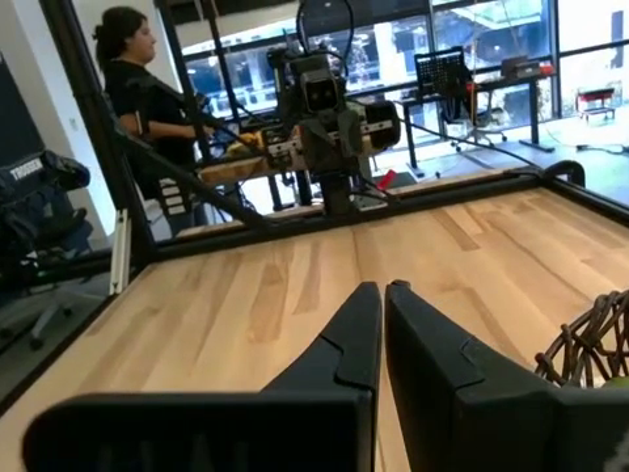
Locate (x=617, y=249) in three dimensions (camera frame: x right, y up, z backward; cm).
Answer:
(36.7, -1.7, -48.7)

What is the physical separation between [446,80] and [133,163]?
407.8 cm

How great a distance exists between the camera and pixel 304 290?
571mm

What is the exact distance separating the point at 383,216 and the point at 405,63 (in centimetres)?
423.0

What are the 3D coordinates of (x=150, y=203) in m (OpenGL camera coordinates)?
(-0.304, 0.060, -0.825)

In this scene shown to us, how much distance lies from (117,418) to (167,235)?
2.819 ft

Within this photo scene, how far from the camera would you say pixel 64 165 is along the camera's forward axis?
83.3 cm

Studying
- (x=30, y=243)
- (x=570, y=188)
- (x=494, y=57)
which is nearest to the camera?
(x=570, y=188)

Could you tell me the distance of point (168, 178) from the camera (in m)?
0.763

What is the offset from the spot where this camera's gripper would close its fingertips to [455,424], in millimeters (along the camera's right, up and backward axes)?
(-1, -7, 51)

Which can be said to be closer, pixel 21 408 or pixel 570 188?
pixel 21 408

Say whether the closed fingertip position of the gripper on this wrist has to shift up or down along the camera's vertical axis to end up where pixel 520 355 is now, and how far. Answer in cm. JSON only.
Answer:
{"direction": "down", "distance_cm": 8.4}

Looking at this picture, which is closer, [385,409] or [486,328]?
[385,409]

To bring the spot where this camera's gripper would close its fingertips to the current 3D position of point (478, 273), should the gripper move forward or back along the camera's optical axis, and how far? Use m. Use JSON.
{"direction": "forward", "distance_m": 0.402}

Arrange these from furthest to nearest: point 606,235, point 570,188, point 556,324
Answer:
1. point 570,188
2. point 606,235
3. point 556,324

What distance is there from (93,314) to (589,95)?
5.310 m

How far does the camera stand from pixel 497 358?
6.6 cm

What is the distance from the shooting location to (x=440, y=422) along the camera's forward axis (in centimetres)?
6.3

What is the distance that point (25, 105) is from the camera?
3.703 m

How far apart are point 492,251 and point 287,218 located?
0.395 meters

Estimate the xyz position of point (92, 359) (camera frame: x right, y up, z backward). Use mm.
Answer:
(-257, -144, -519)

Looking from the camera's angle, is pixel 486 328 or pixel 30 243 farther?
pixel 30 243

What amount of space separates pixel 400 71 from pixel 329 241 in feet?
14.106

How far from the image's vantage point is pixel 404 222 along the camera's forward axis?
73.2 centimetres

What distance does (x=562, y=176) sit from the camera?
73.5 cm

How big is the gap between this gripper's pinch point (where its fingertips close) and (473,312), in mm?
360

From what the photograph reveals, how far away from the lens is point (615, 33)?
13.814ft
